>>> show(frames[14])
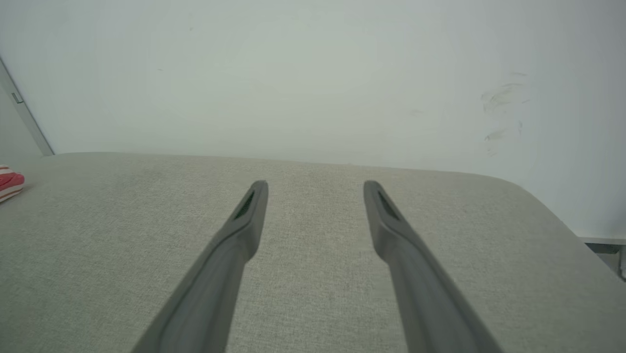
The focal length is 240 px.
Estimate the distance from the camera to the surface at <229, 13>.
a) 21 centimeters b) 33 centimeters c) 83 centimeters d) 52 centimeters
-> d
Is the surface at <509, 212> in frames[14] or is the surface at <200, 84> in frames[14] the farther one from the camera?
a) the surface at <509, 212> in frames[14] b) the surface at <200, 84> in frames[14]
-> b
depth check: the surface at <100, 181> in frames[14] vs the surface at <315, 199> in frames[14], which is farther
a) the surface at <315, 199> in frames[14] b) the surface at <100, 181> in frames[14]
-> b
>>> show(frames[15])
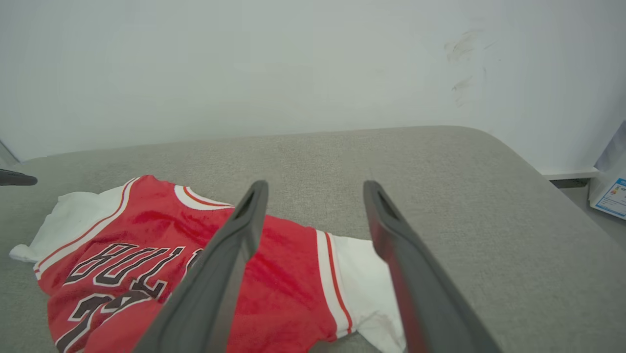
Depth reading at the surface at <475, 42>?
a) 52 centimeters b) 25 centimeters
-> a
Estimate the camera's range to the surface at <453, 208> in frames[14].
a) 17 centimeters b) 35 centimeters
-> b
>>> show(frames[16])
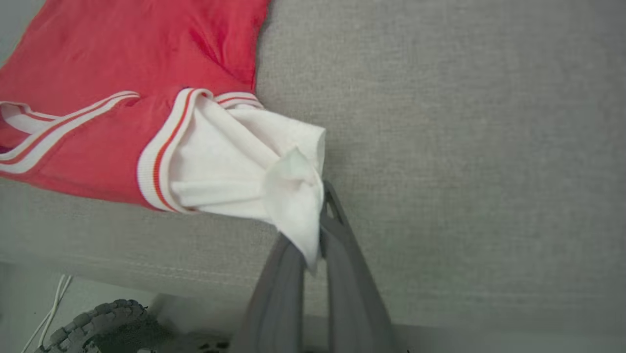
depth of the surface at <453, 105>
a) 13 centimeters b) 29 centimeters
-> a
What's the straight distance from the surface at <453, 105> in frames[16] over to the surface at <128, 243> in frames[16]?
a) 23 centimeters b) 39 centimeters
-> a
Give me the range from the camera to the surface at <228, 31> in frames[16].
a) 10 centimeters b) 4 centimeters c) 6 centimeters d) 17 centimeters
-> d
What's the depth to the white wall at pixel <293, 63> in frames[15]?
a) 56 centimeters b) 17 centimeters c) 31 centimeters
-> a
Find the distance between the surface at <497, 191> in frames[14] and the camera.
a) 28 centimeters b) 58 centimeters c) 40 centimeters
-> c
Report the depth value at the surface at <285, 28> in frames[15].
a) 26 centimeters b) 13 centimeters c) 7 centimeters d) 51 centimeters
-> d
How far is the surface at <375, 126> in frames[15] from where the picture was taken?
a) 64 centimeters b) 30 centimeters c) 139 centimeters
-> a
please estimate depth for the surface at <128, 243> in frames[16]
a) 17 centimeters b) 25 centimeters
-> a
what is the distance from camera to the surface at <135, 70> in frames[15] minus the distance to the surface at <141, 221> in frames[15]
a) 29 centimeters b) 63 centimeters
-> a
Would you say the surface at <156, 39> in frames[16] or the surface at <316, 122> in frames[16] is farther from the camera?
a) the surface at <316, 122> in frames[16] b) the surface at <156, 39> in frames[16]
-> b
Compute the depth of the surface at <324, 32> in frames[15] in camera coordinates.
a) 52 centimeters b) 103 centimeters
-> a
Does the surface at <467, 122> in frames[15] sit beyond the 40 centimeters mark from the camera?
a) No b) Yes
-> b
